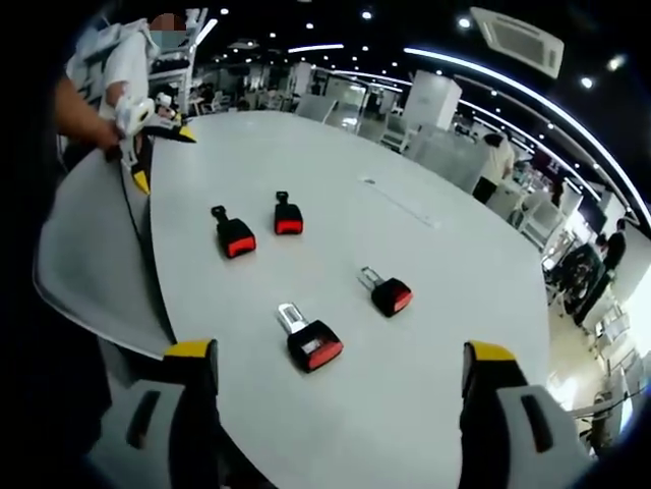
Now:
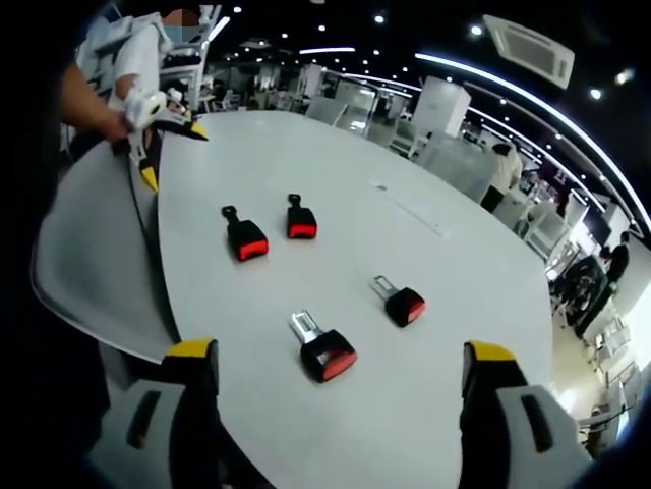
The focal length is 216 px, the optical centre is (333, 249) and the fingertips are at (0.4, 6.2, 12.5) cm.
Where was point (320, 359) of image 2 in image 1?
[305, 349]
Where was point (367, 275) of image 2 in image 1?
[355, 267]
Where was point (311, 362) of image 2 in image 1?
[297, 351]
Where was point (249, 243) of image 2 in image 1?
[237, 241]
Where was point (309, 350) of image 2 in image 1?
[296, 341]
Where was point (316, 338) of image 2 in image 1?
[302, 329]
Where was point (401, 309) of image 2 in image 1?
[387, 299]
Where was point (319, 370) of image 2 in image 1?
[305, 359]
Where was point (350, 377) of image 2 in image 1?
[336, 367]
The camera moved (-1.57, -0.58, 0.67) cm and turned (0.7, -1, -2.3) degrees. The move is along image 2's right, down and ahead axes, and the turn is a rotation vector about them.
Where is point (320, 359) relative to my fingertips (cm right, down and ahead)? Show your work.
Match in image 1: (305, 349)
Lens distortion: too large to triangulate
Depth ≈ 19.7 cm
Right of the camera ≈ -1.3 cm
Down from the camera ≈ 11.1 cm
From the fingertips = (right, down, depth) - fingertips = (-1.3, 11.1, 19.7) - (0.4, 6.2, 12.5) = (-1.7, 4.9, 7.2) cm
Would the fingertips close on that exact spot? no
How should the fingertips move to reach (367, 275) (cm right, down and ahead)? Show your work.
Match in image 1: (355, 267)
Lens distortion: small
With the camera's turn undone = (355, 267) rotated by (-0.7, 1, 2.3) degrees = (358, 271)
Disparity in x = 358 - 367 = -9 px, too small to triangulate
Depth ≈ 34.0 cm
Right of the camera ≈ 5.5 cm
Down from the camera ≈ 4.2 cm
From the fingertips = (right, down, depth) - fingertips = (5.5, 4.2, 34.0) - (0.4, 6.2, 12.5) = (5.1, -2.0, 21.5) cm
Would the fingertips close on that exact spot? no
